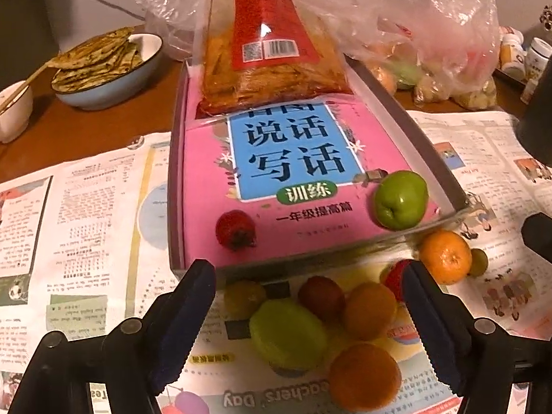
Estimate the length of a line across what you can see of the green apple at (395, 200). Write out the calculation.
Real size: about 4.1 cm
Opposite edges: (373, 200), (428, 200)
Apparent size = 428 - 373 = 55 px
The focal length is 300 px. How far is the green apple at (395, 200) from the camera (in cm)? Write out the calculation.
Depth = focal length * real size / apparent size = 300 * 4.1 / 55 = 22.4 cm
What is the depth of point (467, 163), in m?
0.305
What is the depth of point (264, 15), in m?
0.288
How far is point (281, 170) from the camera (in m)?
0.267
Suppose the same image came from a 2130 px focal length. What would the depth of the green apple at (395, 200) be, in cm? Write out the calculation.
Depth = focal length * real size / apparent size = 2130 * 4.1 / 55 = 158.8 cm
